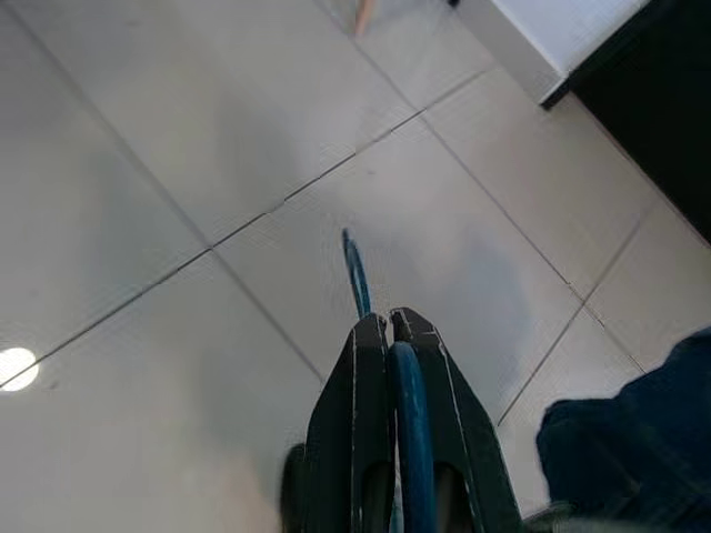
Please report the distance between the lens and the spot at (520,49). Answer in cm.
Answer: 113.1 centimeters.
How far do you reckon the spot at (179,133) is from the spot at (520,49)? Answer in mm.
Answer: 855 millimeters.
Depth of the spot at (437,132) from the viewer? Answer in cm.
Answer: 97.0 centimeters.
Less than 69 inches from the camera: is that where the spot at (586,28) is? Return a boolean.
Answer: True
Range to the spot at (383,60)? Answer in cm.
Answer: 98.3 centimeters.
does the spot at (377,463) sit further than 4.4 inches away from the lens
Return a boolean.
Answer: False
